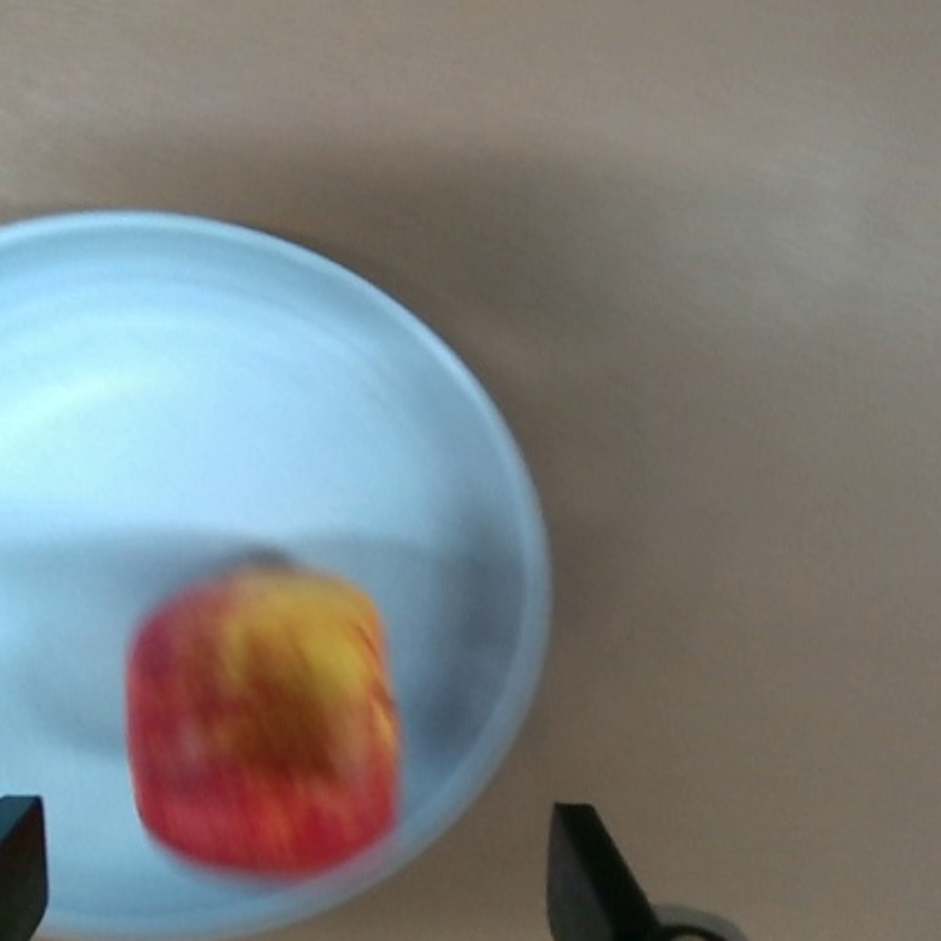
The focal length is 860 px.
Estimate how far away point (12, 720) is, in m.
0.246
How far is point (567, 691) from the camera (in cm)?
27.6
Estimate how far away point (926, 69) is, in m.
0.219
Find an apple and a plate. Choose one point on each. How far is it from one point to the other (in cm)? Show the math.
Apple: pixel (265, 729), depth ≈ 22.1 cm
Plate: pixel (76, 413), depth ≈ 21.7 cm
Offset across the image ≈ 9.3 cm
Depth offset = 22.1 - 21.7 = 0.4 cm
Total distance = √(offset across the image² + depth offset²) = √(9.3² + 0.4²) = 9.3 cm
